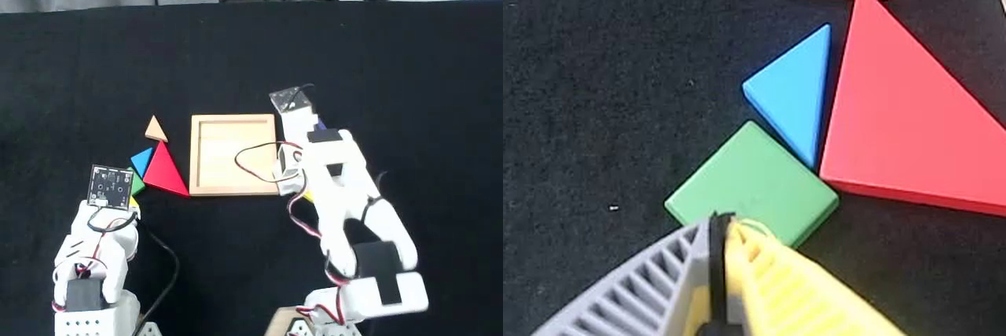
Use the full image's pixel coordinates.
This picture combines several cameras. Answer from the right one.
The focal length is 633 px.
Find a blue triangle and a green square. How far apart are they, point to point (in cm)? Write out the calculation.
Blue triangle: at (796, 89), depth ≈ 17.9 cm
Green square: at (753, 187), depth ≈ 17.0 cm
Offset across the image ≈ 2.9 cm
Depth offset = 17.9 - 17.0 = 0.9 cm
Distance = √(offset across the image² + depth offset²) = √(2.9² + 0.9²) = 3.0 cm
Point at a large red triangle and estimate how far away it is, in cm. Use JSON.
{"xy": [918, 134], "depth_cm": 16.8}
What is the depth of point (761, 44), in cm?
19.9
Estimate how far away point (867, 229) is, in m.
0.166
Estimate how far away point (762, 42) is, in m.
0.199
